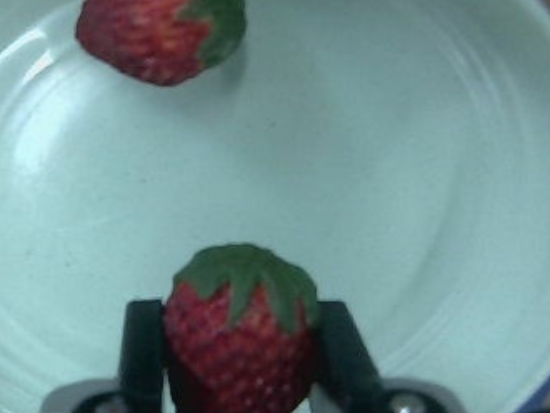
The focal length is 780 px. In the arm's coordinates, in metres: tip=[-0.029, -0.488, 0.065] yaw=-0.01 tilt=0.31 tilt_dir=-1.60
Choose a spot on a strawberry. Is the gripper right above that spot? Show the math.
Strawberry: pixel (242, 307)
Where the gripper would land: (239, 344)
Offset right in the image ≈ -0.001 m
Offset up in the image ≈ 0.028 m
Image right, in the arm's axes = (cos(yaw), sin(yaw)) = (cos(-0.01), sin(-0.01)) = (1.000, -0.010)
Image up, in the arm's axes = (-sin(yaw), cos(yaw)) = (0.010, 1.000)
Move = offset right * image right + offset up * image up = -0.001 * (1.000, -0.010) + 0.028 * (0.010, 1.000) = (-0.001, 0.028) m
Target = tip + move = (-0.029, -0.488) + (-0.001, 0.028) = (-0.030, -0.460) m
Length of the move = sqrt((-0.001)^2 + 0.028^2) = 0.028 m
Lined up (within 0.02 m)? 0.028 >= 0.02, so no
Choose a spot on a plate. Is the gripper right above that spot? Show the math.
Plate: pixel (400, 134)
Where the gripper would land: (239, 344)
Offset right in the image ≈ 0.042 m
Offset up in the image ≈ 0.020 m
Image right, in the arm's axes = (cos(yaw), sin(yaw)) = (cos(-0.01), sin(-0.01)) = (1.000, -0.010)
Image up, in the arm's axes = (-sin(yaw), cos(yaw)) = (0.010, 1.000)
Move = offset right * image right + offset up * image up = 0.042 * (1.000, -0.010) + 0.020 * (0.010, 1.000) = (0.042, 0.020) m
Target = tip + move = (-0.029, -0.488) + (0.042, 0.020) = (0.013, -0.468) m
Length of the move = sqrt(0.042^2 + 0.020^2) = 0.047 m
Lined up (within 0.02 m)? 0.047 >= 0.02, so no
